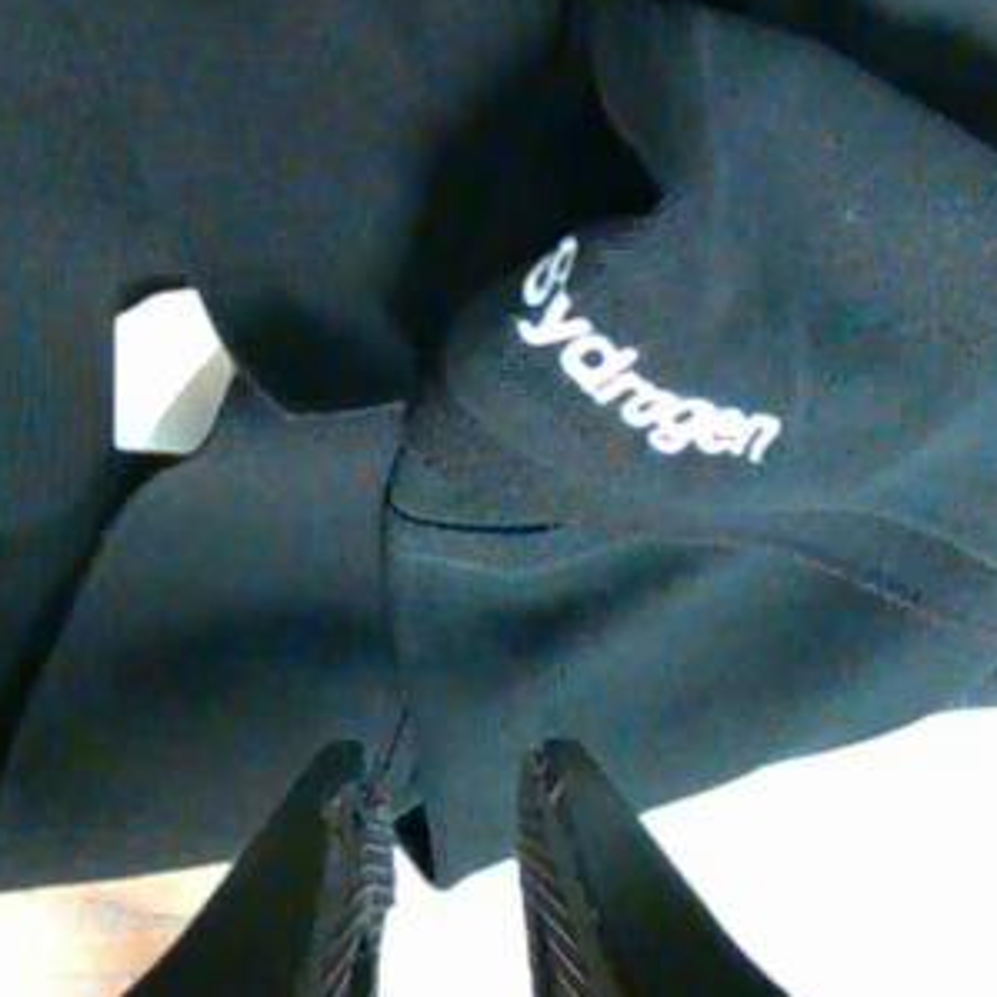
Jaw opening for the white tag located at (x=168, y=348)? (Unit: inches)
0.7 in
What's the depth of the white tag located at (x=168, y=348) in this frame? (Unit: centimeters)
16.8 cm
